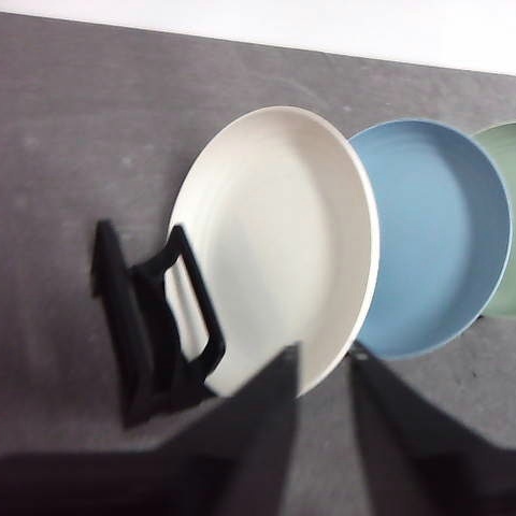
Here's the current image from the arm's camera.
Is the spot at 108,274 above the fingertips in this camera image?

Yes.

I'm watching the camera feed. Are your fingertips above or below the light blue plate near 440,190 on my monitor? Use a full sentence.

In the image, the fingertips are below the light blue plate near 440,190.

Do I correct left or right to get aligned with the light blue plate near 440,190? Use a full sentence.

With the gripper as reference, the light blue plate near 440,190 sits to the right.

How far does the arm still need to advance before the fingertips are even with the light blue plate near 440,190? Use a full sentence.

Ignoring sideways offset, the light blue plate near 440,190 is ahead of the fingertips along the tool axis by 0.287 metres.

